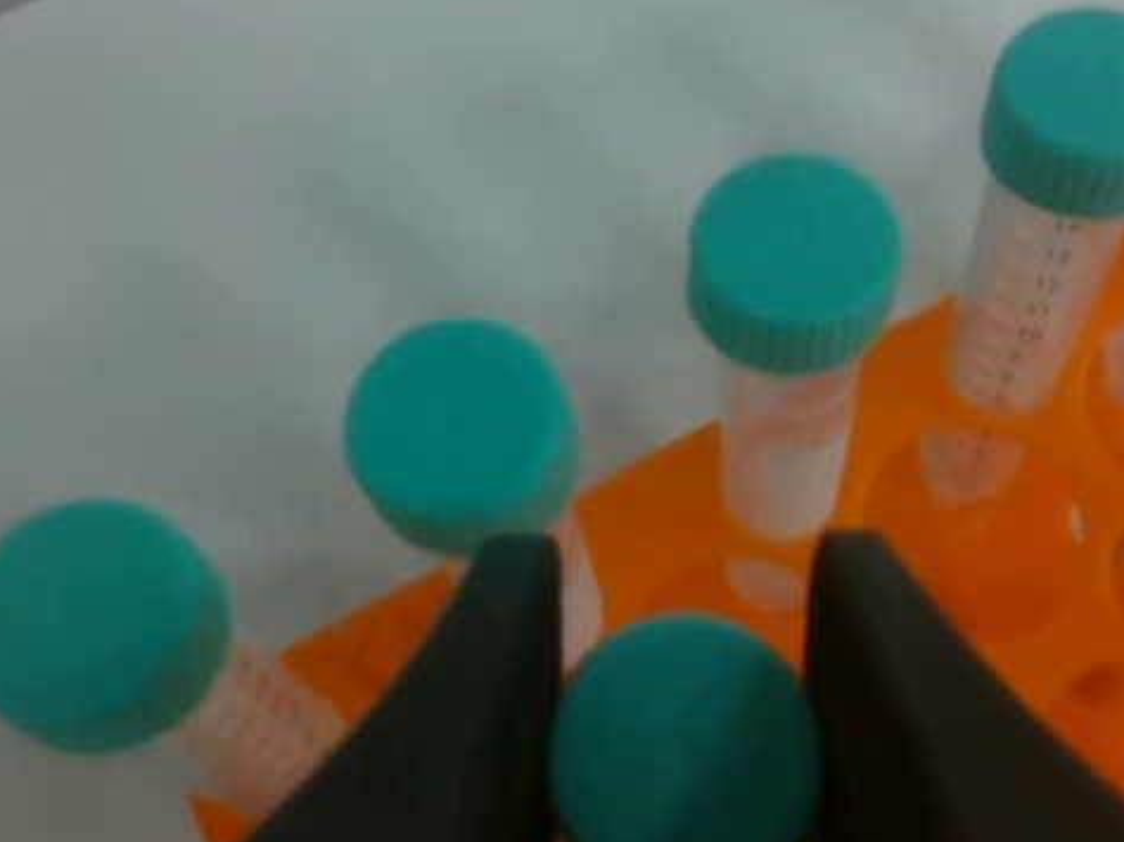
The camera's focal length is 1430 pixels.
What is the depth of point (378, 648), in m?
0.16
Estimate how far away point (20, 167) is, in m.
0.28
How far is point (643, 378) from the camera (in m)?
0.24
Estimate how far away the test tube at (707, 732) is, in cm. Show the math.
Real size: about 1.9 cm
Edge pixels: (553, 732), (816, 732)
Size in the image = 816 - 553 = 263 px
Depth = focal length * real size / size in the image = 1430 * 1.9 / 263 = 10.3 cm
